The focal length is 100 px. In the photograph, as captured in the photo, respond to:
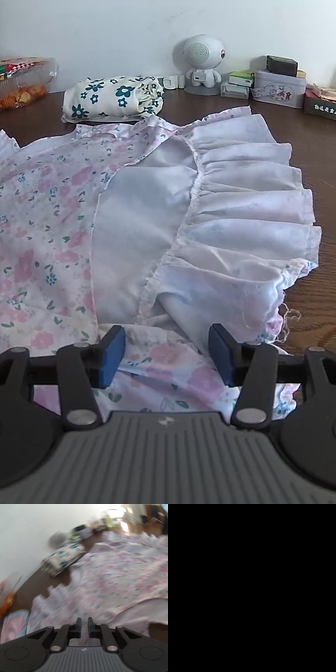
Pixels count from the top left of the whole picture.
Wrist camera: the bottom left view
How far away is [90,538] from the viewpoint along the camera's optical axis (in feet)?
1.746

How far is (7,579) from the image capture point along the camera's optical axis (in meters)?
0.375

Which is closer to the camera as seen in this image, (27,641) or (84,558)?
(27,641)

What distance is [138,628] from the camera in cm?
11.4

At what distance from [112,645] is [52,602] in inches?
7.55

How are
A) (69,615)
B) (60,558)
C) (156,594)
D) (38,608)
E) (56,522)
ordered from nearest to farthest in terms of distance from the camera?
(156,594) < (69,615) < (38,608) < (60,558) < (56,522)

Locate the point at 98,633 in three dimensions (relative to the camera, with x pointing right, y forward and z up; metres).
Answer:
(0.016, 0.091, -0.047)

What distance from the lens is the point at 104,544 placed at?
1.097ft

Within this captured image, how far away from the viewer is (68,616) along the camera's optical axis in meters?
0.190

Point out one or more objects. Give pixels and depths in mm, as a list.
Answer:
- dress [116,576]: 217 mm

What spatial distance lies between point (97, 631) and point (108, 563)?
21.9cm

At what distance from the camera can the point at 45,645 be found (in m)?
0.062

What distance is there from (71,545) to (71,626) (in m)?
0.342

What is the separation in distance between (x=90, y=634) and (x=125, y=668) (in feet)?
0.200

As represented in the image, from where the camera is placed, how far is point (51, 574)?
0.352 m

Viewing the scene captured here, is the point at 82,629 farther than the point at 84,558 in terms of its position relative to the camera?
No

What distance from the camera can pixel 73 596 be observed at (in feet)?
0.731

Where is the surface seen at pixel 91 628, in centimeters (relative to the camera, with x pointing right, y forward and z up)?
(0.8, 9.9, -4.5)
